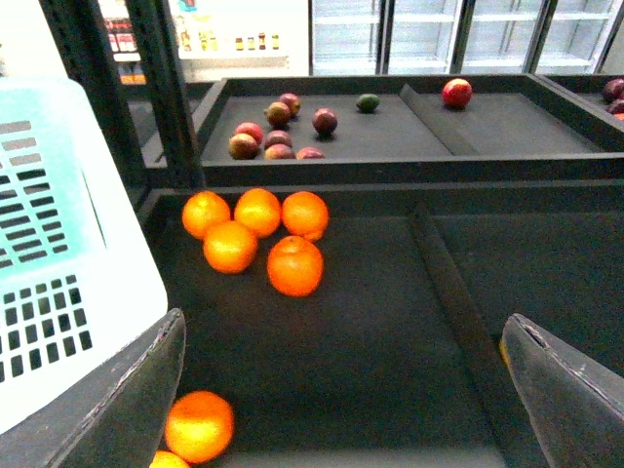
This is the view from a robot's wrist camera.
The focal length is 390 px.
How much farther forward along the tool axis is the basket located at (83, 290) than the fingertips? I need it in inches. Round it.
10 inches.
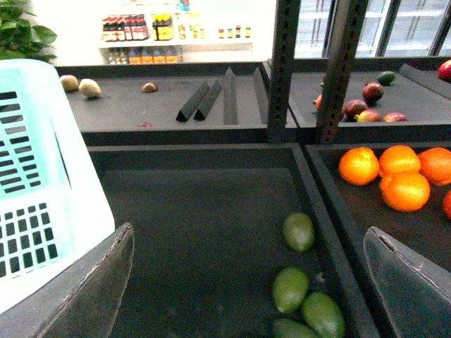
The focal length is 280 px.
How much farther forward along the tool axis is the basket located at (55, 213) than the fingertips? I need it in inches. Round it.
10 inches.
